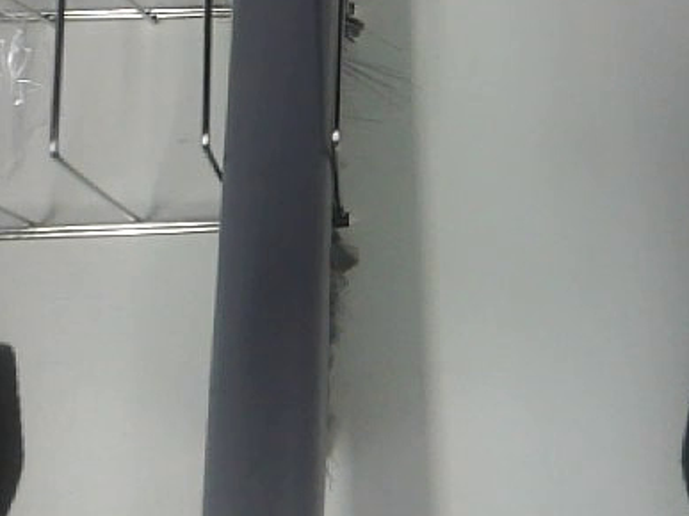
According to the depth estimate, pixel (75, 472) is 0.318 m from the camera.
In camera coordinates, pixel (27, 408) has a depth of 0.320 m.
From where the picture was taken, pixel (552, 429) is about 0.316 m away.
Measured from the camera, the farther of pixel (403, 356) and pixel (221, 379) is pixel (403, 356).
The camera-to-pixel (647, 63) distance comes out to 0.324 m.
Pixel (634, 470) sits 0.315 m from the camera.
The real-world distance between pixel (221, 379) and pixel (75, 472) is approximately 0.118 m.
